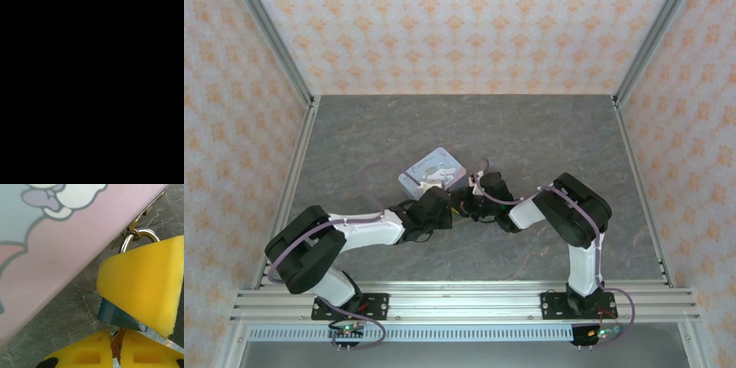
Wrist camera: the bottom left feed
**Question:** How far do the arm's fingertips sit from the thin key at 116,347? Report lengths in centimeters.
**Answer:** 1.3 centimeters, roughly.

